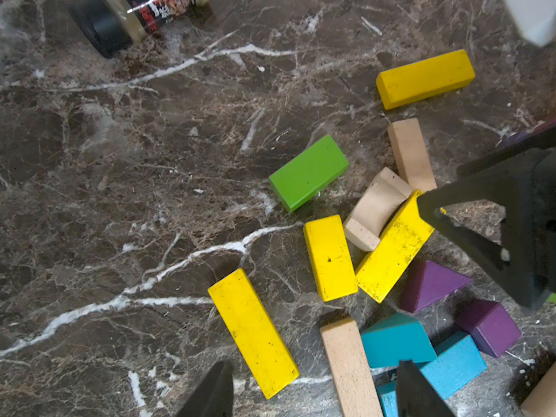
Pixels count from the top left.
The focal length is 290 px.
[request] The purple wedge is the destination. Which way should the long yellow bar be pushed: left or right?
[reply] Right
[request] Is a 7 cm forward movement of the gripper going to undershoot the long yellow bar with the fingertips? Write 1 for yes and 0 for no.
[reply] 1
